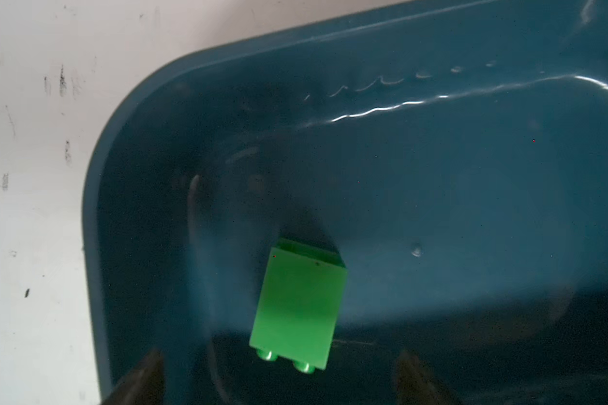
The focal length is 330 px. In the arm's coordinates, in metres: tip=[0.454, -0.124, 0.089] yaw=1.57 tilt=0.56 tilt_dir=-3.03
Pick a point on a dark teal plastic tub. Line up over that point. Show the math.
Dark teal plastic tub: at (497, 136)
Spot straight below the gripper: (281, 323)
Gap right in the image ≈ 0.102 m
Gap up in the image ≈ 0.075 m
Image right, in the arm's axes = (cos(yaw), sin(yaw)) = (cos(1.57), sin(1.57)) = (0.001, 1.000)
Image up, in the arm's axes = (-sin(yaw), cos(yaw)) = (-1.000, 0.001)
Move = gap right × image right + gap up × image up = 0.102 × (0.001, 1.000) + 0.075 × (-1.000, 0.001) = (-0.075, 0.102) m
Goal = tip + move = (0.454, -0.124) + (-0.075, 0.102) = (0.379, -0.022) m
Distance to move = √((-0.075)² + 0.102²) = 0.127 m
Already lined up (within 0.02 m)? 0.127 ≥ 0.02, so no
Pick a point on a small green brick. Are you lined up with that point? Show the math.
Small green brick: at (306, 273)
Spot straight below the gripper: (281, 323)
Gap right in the image ≈ 0.011 m
Gap up in the image ≈ 0.018 m
Image right, in the arm's axes = (cos(yaw), sin(yaw)) = (cos(1.57), sin(1.57)) = (0.001, 1.000)
Image up, in the arm's axes = (-sin(yaw), cos(yaw)) = (-1.000, 0.001)
Move = gap right × image right + gap up × image up = 0.011 × (0.001, 1.000) + 0.018 × (-1.000, 0.001) = (-0.018, 0.011) m
Goal = tip + move = (0.454, -0.124) + (-0.018, 0.011) = (0.436, -0.113) m
Distance to move = √((-0.018)² + 0.011²) = 0.021 m
Lined up (within 0.02 m)? 0.021 ≥ 0.02, so no
